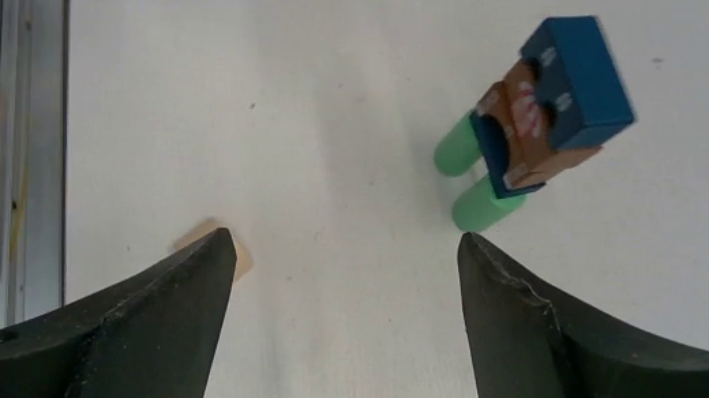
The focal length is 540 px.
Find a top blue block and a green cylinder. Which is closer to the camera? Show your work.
Top blue block: at (580, 89), depth ≈ 24.2 cm
Green cylinder: at (456, 153), depth ≈ 37.1 cm
Depths: 24.2 < 37.1
Closer to the camera: top blue block
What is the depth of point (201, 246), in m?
0.130
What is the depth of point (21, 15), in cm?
37.4
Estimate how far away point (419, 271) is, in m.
0.367
